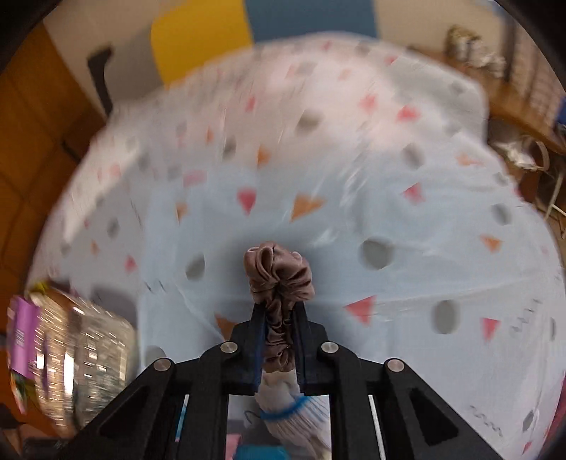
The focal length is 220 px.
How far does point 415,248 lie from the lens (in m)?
0.177

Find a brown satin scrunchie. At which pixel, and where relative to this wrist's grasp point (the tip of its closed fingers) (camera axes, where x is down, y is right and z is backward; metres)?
(279,279), offset (-0.022, 0.000, 0.029)

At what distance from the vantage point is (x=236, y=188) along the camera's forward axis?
0.259 meters

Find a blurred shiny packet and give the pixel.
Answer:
[70,358]

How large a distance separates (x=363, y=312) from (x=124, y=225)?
0.357 metres

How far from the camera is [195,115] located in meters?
0.432

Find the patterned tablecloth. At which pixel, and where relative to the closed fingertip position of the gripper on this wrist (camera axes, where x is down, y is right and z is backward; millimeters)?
(318, 198), offset (-82, 37, -70)

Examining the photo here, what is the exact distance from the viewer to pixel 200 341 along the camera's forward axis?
0.613ft

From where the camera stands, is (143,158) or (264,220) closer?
(264,220)

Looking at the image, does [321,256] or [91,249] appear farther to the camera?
[91,249]

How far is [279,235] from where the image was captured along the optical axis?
206 mm

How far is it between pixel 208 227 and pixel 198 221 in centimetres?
2.0

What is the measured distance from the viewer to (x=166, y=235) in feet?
0.819

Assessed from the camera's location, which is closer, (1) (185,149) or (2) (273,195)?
(2) (273,195)

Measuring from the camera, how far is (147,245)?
24.8 centimetres

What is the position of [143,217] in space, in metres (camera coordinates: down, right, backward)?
(-0.045, -0.200, -0.278)

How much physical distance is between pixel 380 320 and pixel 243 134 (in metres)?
0.302

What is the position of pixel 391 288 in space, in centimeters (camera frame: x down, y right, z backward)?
(3.6, 9.9, -16.9)

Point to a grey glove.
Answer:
[297, 421]

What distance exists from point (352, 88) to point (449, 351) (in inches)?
13.26

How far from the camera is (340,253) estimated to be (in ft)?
0.633
